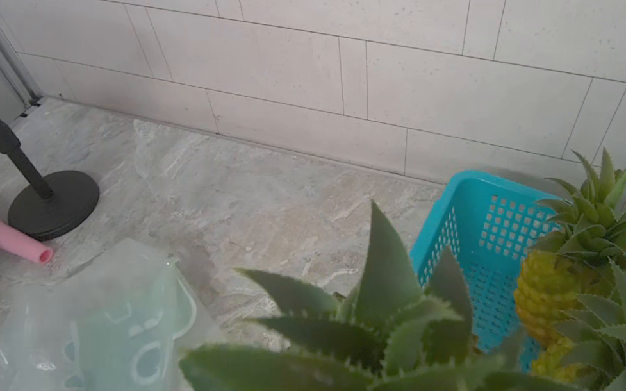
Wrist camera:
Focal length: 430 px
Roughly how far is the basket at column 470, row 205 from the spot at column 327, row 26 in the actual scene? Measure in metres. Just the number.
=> 0.275
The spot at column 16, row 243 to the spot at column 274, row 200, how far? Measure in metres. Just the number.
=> 0.335
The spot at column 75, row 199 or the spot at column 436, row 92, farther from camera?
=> spot at column 75, row 199
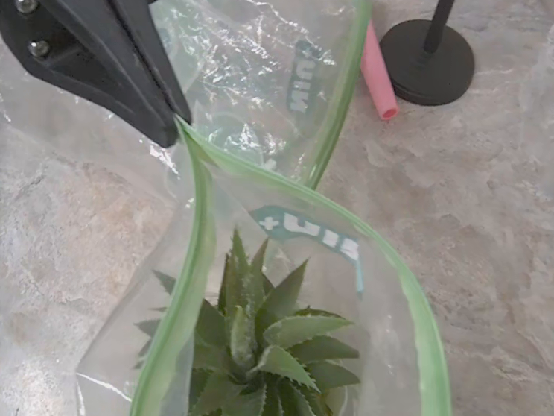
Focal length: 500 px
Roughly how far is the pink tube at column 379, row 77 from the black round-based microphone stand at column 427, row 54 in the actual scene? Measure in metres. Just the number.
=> 0.077
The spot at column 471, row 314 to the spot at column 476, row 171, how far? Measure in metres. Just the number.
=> 0.156
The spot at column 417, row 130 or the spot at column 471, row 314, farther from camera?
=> spot at column 417, row 130
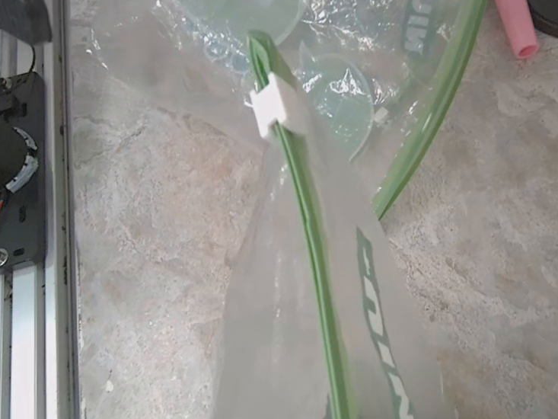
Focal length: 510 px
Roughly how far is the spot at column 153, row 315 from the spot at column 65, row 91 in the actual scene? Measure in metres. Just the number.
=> 0.266
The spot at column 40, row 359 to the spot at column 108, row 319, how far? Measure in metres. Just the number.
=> 0.064
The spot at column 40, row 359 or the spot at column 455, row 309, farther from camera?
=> spot at column 40, row 359
